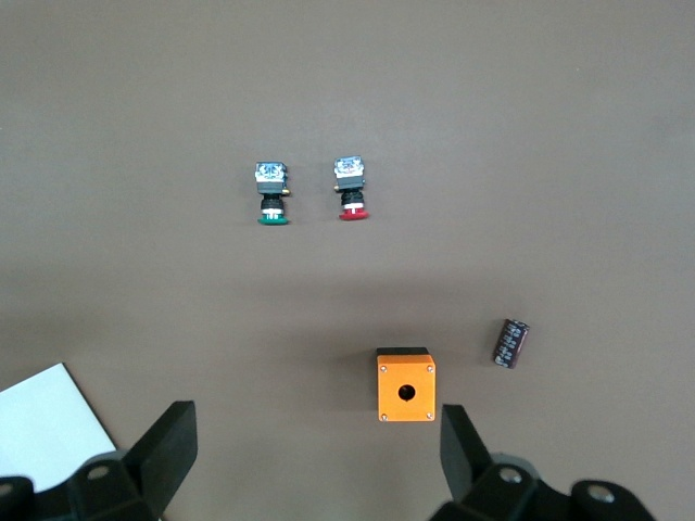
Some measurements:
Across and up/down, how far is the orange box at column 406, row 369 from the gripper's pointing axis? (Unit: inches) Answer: In the gripper frame, pointing the fingers straight at the orange box at column 406, row 369 calls for a shift of 3.4 in right and 4.6 in down.
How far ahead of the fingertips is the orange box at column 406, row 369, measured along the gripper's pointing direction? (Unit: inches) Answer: Along the tool axis, the orange box sits beyond the tool tip by 14.0 in.
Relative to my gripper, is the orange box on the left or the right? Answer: To bring the tool in line with the orange box, nudge it right.
